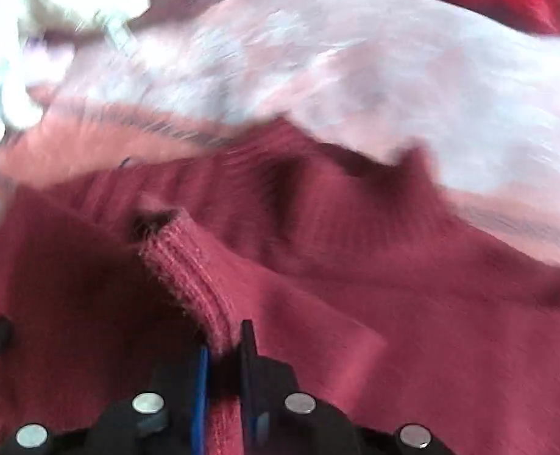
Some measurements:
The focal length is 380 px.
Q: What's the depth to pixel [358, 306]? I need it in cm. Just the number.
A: 19.8
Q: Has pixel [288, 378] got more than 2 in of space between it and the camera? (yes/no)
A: yes
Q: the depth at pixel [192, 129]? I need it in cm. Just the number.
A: 29.4
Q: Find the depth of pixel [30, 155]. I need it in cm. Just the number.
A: 31.9
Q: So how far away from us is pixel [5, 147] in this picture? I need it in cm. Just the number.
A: 33.9
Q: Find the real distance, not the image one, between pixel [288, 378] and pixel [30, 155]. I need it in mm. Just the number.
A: 362
